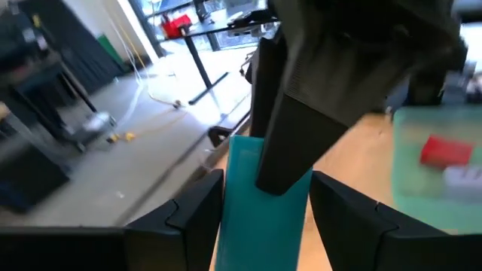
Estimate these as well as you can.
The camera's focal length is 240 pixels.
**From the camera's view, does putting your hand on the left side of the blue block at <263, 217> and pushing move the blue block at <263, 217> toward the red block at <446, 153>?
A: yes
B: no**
A: yes

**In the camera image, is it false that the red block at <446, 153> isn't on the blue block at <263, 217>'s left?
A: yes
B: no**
B: no

